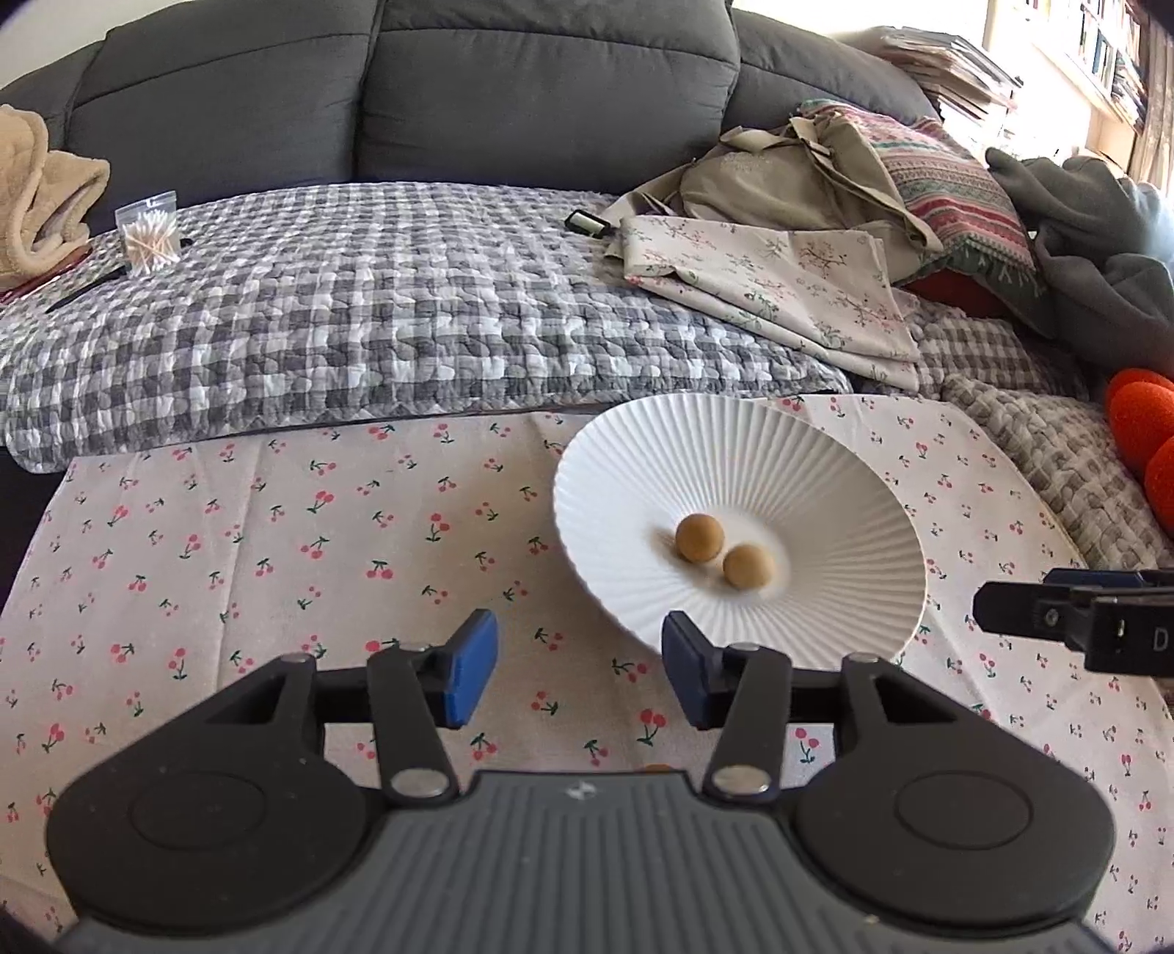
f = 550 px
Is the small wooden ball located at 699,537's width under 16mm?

no

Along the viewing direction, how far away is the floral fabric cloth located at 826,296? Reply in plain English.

It's roughly 512mm from the lens.

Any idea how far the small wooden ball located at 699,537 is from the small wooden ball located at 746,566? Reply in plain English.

Best guess: 30mm.

